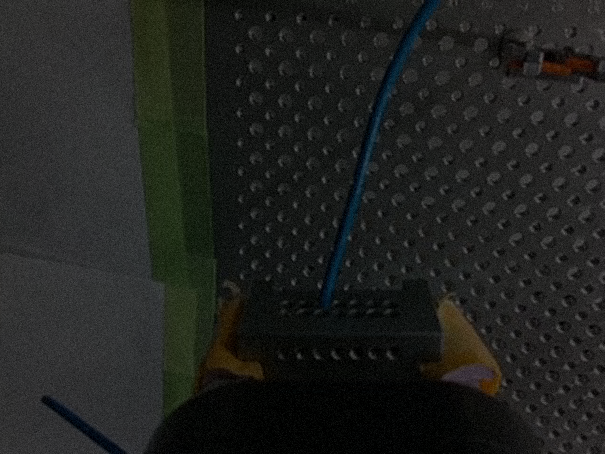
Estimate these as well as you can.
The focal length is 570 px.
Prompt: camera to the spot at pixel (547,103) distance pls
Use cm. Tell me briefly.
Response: Roughly 34.2 cm.

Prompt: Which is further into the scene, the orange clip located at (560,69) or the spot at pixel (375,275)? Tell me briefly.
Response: The spot at pixel (375,275), I'd say.

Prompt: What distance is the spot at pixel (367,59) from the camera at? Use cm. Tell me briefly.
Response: The spot at pixel (367,59) sits about 36.0 cm away.

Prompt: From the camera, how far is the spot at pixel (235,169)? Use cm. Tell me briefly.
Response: It's about 40.0 cm away.

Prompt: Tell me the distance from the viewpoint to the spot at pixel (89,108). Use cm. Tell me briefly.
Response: The depth is 40.9 cm.

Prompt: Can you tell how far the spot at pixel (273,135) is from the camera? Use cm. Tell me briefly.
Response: It's roughly 38.6 cm from the lens.

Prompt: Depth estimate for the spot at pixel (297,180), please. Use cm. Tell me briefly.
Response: Close to 39.4 cm.

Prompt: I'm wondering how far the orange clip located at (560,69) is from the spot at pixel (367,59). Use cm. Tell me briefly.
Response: About 18.0 cm apart.

